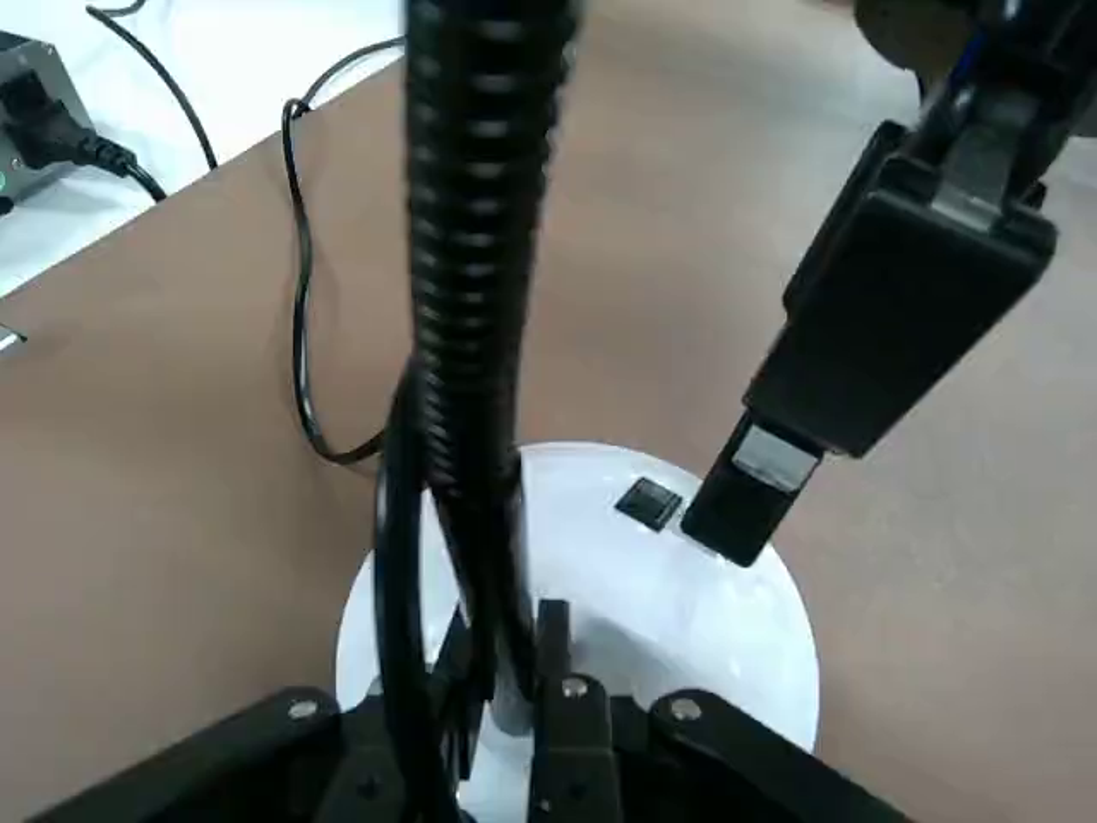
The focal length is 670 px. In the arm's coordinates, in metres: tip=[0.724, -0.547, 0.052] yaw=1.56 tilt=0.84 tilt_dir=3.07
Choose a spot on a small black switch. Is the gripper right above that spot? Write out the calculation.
Small black switch: pixel (648, 504)
Spot straight below the gripper: (513, 704)
Error right in the image ≈ 0.043 m
Error up in the image ≈ 0.062 m
Image right, in the arm's axes = (cos(yaw), sin(yaw)) = (cos(1.56), sin(1.56)) = (0.011, 1.000)
Image up, in the arm's axes = (-sin(yaw), cos(yaw)) = (-1.000, 0.011)
Move = error right × image right + error up × image up = 0.043 × (0.011, 1.000) + 0.062 × (-1.000, 0.011) = (-0.062, 0.044) m
Target = tip + move = (0.724, -0.547) + (-0.062, 0.044) = (0.662, -0.503) m
Length of the move = √((-0.062)² + 0.044²) = 0.076 m
Lined up (within 0.02 m)? 0.076 ≥ 0.02, so no
